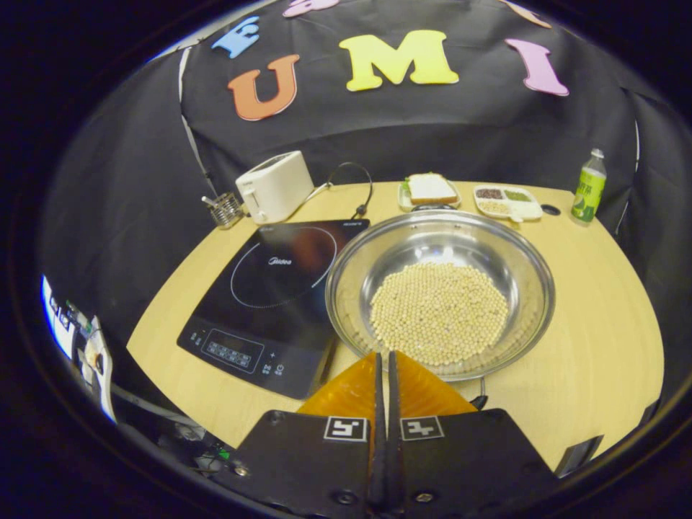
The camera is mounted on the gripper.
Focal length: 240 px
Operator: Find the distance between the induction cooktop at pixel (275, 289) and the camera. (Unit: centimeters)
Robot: 33.6 centimetres
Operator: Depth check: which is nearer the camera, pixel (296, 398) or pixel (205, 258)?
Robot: pixel (296, 398)
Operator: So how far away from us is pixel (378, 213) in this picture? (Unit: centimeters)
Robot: 55.1 centimetres
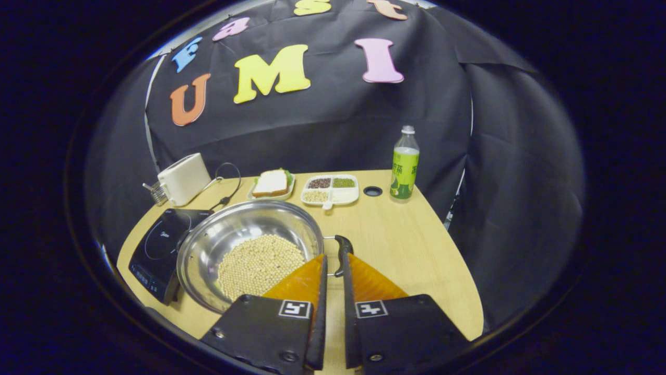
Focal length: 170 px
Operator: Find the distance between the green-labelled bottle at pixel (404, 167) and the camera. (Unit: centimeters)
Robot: 35.6 centimetres
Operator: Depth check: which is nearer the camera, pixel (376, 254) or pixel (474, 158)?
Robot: pixel (376, 254)
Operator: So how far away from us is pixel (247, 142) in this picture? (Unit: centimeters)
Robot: 70.0 centimetres
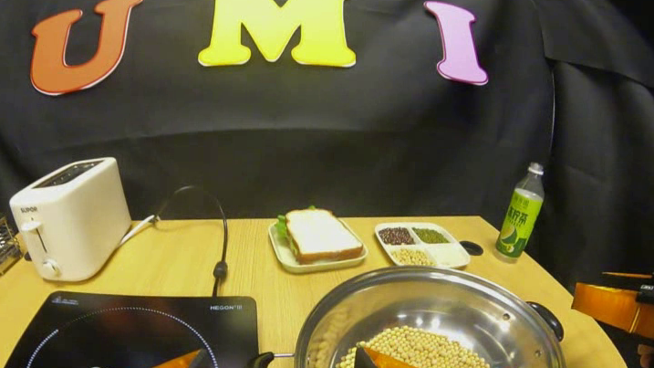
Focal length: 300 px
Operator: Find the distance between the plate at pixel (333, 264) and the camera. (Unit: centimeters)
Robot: 43.0 centimetres
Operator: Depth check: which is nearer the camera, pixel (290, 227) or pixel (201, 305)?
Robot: pixel (201, 305)
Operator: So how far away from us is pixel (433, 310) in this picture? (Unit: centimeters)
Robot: 28.9 centimetres
